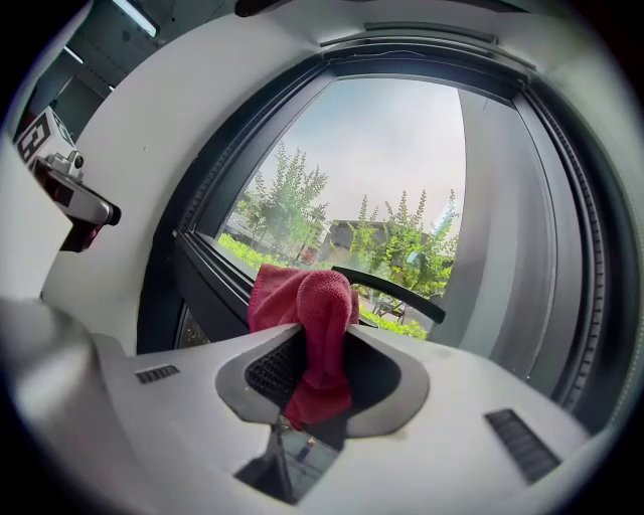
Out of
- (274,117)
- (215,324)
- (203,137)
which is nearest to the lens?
(215,324)

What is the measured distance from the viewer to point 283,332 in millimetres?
83

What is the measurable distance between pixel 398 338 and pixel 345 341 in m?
0.032

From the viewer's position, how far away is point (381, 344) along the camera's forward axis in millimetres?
67

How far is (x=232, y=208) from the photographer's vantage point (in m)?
0.338

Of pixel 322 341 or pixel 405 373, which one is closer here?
pixel 405 373

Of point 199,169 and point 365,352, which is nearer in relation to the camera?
point 365,352

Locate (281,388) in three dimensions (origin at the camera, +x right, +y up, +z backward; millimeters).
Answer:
(-25, -78, -68)

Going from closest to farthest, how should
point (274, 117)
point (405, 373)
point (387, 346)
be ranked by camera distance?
point (405, 373), point (387, 346), point (274, 117)

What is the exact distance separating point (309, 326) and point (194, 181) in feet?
1.242

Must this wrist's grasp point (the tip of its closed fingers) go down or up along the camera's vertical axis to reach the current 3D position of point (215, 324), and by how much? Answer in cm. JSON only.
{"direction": "down", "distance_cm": 3.6}

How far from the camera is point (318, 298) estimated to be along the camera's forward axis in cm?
8.8

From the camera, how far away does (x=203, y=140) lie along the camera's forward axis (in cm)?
23.4

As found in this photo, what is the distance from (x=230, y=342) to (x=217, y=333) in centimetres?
13.3

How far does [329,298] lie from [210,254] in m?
0.221

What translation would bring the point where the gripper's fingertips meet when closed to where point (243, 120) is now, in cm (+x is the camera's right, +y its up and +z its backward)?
(-19.2, 37.5, -16.4)

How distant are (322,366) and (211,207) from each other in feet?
1.199

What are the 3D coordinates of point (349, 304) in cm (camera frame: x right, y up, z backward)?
(1.5, -3.2, -9.1)

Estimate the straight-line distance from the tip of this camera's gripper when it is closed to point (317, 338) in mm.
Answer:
20

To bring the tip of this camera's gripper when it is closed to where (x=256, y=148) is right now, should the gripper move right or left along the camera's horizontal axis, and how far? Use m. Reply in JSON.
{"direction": "left", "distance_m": 0.166}

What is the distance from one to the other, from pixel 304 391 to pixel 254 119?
1.601ft

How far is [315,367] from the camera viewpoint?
0.297ft

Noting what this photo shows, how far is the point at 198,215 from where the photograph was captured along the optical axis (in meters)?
0.265

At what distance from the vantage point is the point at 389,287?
141mm

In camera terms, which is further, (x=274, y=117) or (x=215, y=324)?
(x=274, y=117)

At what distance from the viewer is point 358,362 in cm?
7.6

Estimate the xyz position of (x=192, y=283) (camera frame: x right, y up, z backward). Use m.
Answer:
(-0.207, -0.047, -0.190)
